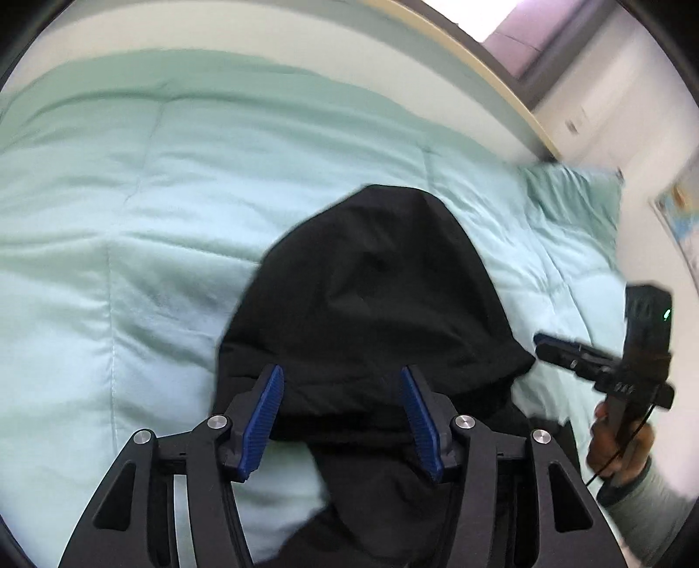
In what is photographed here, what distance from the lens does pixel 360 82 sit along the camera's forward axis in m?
0.355

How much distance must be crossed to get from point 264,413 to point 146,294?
0.116 m

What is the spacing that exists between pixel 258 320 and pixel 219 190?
121 millimetres

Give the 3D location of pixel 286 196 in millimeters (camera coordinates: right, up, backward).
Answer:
(-53, 90, -228)

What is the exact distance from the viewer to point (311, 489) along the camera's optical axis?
0.425 feet

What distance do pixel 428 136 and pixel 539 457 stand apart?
47.7 centimetres

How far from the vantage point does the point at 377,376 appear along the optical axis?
0.563ft

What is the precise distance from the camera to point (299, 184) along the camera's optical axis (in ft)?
0.793

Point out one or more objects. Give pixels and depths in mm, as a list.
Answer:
- black hoodie (371, 306): 193 mm

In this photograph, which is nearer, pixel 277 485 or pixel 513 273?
pixel 277 485

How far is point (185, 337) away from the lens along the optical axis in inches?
5.48

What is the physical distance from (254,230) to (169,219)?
69 millimetres

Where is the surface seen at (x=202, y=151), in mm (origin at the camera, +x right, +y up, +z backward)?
(-135, 137, -203)

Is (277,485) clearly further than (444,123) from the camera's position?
No

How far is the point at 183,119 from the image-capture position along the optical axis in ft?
0.665

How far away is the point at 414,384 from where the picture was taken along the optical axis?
9.7 centimetres

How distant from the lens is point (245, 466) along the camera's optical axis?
0.061 metres

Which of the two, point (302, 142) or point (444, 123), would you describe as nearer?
point (302, 142)
